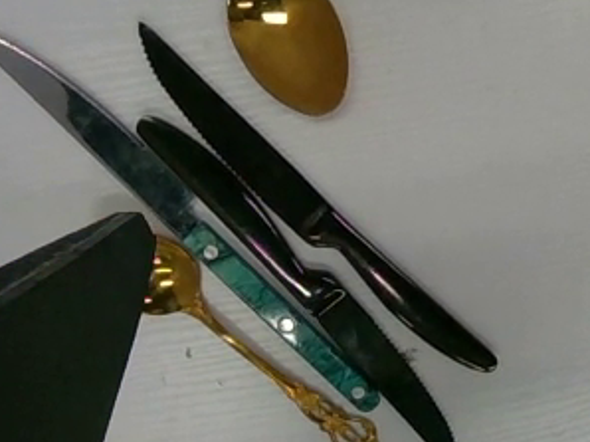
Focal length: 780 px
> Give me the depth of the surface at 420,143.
approx. 33.4 cm
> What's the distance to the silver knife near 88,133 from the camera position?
approx. 32.7 cm
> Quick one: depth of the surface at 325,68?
approx. 30.3 cm
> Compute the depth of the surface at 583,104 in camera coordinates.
approx. 33.0 cm
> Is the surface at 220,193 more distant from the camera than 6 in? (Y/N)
Y
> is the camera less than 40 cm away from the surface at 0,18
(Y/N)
Y
